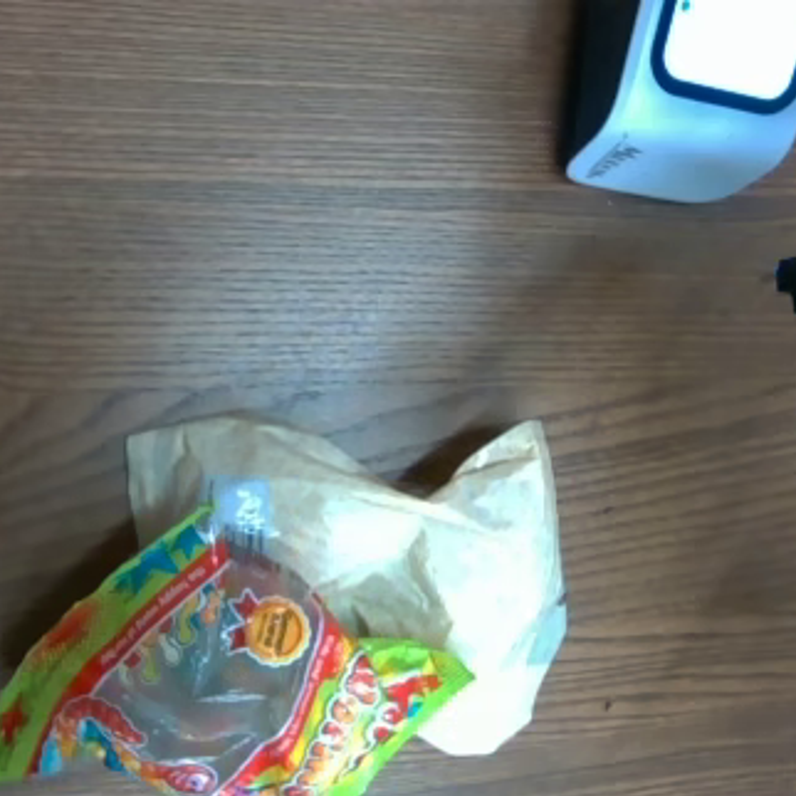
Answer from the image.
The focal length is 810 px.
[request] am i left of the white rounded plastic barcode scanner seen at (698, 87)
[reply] yes
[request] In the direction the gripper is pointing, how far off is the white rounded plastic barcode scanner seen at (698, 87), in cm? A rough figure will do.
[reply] 29 cm
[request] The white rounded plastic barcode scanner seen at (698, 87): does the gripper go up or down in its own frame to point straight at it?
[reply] up
